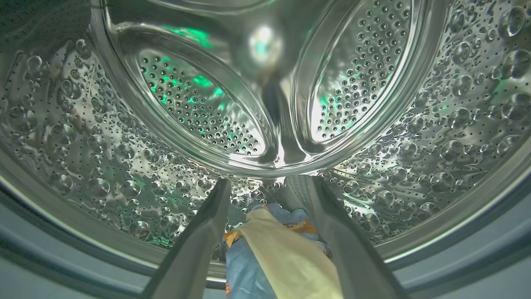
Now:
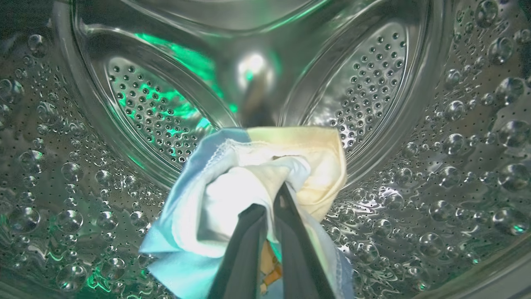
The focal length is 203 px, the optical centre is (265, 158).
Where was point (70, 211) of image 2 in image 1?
[130, 181]
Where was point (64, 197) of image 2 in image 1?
[123, 170]
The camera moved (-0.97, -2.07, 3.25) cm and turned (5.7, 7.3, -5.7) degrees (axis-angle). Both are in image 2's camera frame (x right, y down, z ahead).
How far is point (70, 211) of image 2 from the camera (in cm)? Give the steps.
In image 1: (130, 181)
Lens distortion: too large to triangulate
Estimated depth ≈ 21.2 cm
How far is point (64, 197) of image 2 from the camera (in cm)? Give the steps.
In image 1: (123, 170)
Lens distortion: too large to triangulate
Estimated depth ≈ 21.2 cm
